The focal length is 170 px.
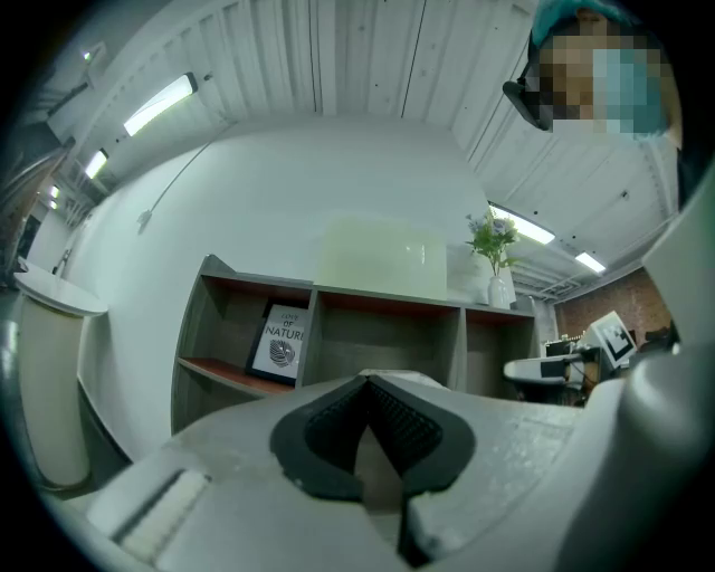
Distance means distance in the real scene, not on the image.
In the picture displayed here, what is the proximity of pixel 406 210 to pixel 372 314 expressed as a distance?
16.39 inches

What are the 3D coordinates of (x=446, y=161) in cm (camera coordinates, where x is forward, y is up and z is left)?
(77.1, 73.8, -47.9)

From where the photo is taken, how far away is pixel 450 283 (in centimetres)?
49.5

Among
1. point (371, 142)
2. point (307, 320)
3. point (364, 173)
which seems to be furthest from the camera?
point (371, 142)

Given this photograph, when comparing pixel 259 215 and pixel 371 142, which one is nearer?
pixel 259 215

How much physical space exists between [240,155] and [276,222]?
73.3 centimetres

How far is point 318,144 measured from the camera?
75.2 cm

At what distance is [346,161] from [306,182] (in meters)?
0.239

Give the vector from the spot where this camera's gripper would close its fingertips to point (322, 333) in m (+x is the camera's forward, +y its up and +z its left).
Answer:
(0.293, -0.056, 0.109)

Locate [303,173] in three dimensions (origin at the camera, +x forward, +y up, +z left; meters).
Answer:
(0.644, 0.520, 0.267)

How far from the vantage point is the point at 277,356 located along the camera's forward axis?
0.357 meters

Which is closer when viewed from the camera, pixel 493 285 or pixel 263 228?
pixel 493 285

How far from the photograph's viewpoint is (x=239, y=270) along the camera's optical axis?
18.34 inches

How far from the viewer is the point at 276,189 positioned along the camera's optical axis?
603 mm

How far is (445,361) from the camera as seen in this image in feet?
1.147

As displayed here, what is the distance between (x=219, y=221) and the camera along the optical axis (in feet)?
1.754

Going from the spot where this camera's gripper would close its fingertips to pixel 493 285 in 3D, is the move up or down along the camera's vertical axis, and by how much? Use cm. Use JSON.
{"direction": "up", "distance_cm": 6.6}

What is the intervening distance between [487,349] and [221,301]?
0.791m

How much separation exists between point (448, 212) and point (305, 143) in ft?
2.843

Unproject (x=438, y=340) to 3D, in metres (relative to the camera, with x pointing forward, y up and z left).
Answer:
(0.401, -0.130, -0.194)

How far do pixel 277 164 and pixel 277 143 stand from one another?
0.948ft

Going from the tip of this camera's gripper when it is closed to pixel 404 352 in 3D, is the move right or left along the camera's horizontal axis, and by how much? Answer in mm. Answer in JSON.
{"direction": "right", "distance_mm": 101}

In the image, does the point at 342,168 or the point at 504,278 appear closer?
the point at 504,278

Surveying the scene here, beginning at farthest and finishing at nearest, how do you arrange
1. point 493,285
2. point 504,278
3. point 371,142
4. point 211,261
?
1. point 371,142
2. point 504,278
3. point 493,285
4. point 211,261

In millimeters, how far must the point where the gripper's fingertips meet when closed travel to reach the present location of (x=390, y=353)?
327

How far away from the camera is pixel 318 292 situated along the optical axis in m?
0.327

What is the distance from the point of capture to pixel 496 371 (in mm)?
400
